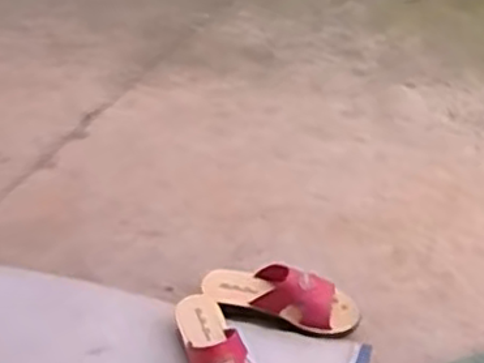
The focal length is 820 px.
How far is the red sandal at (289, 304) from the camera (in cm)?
117.3
